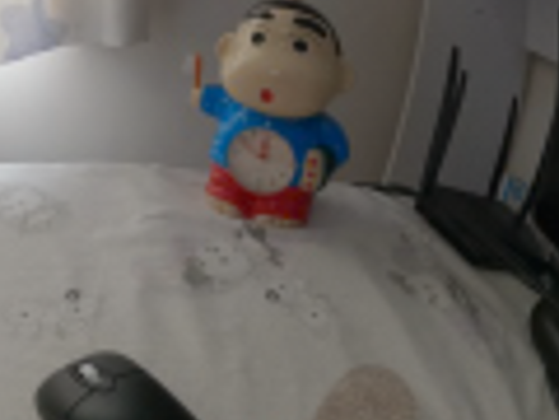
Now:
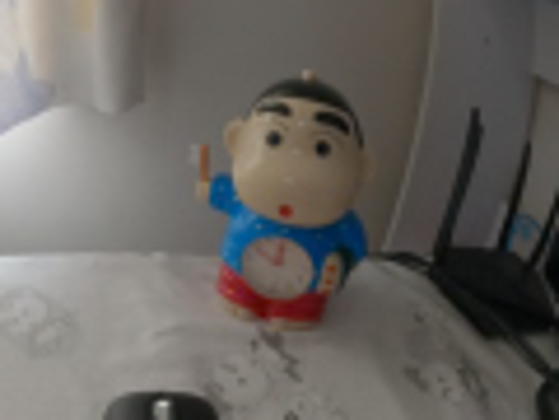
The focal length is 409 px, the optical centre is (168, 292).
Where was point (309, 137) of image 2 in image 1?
[289, 37]
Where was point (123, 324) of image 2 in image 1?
[112, 212]
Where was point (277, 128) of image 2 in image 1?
[260, 30]
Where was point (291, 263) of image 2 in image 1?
[274, 158]
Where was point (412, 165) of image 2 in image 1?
[404, 119]
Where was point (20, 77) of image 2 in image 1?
[36, 12]
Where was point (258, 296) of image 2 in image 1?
[244, 192]
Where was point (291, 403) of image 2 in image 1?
[272, 283]
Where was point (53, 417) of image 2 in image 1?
[34, 278]
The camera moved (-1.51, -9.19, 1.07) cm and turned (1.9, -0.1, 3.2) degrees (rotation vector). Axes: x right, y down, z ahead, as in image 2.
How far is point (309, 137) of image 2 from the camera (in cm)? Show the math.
In image 1: (289, 37)
Lens distortion: too large to triangulate
Depth by eye ≈ 27.0 cm
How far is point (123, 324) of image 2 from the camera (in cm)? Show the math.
In image 1: (112, 212)
Lens distortion: small
With the camera's turn undone = (112, 212) rotated by (-1.9, 0.1, -3.2) degrees = (109, 229)
Shift in y = 229 - 324 = -95 px
Pixels from centre = 229 - 292 = -63 px
Depth = (focal length · move down - pixels from centre · move ahead) / shift = (409 · (-9.19) - (-63) · 1.07) / (-95) = (-3758.71 - (-67.41)) / (-95) = -3691.3 / (-95) = 38.9 cm
